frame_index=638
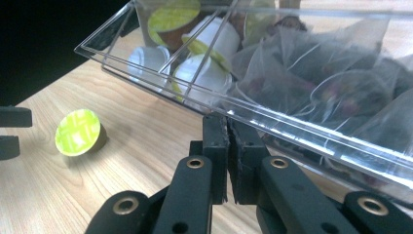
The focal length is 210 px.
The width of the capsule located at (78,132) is 0.052m.
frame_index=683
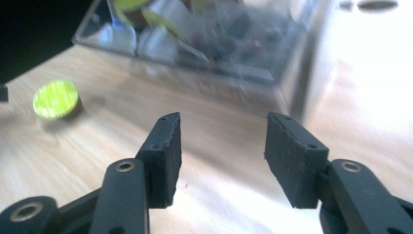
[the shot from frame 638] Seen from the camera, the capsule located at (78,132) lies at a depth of 0.230m.
